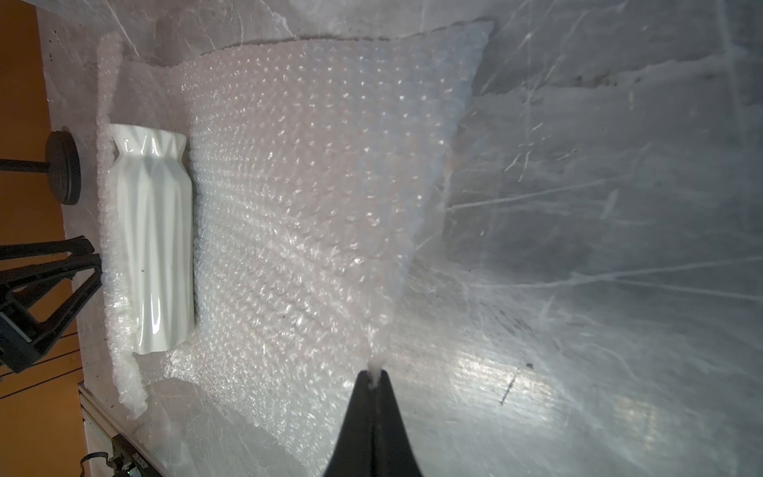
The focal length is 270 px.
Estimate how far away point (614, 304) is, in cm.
10.9
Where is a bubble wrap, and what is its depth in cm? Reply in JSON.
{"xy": [316, 125], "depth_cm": 16.0}
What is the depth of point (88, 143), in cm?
40.1
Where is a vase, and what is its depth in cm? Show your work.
Position in the image: (149, 179)
Edges: (144, 127), (168, 349)
Apparent span = sqrt((168 - 144)**2 + (349 - 127)**2) = 223 px
Real span ~ 17.8 cm
Distance from the camera = focal length * real span / apparent span = 270 * 17.8 / 223 = 21.6 cm
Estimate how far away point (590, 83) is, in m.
0.106
